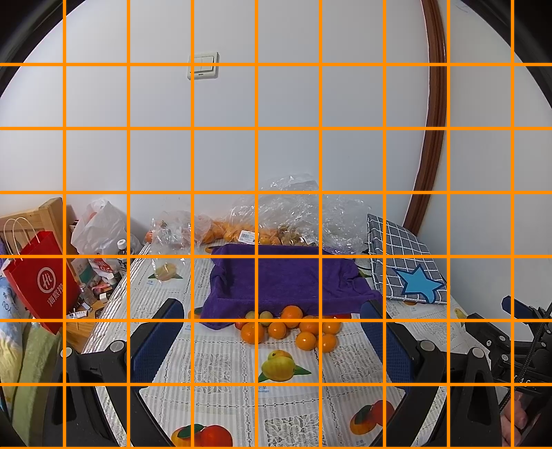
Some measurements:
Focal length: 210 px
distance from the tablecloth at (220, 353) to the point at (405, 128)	34 in.
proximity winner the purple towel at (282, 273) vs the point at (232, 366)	The point at (232, 366).
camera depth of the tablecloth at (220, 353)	12 in.
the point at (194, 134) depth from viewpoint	22 in.
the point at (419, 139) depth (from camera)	23 in.
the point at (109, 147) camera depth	20 in.
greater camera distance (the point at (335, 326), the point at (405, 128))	The point at (405, 128).
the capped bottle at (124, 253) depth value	20 in.
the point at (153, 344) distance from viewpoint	3 in.
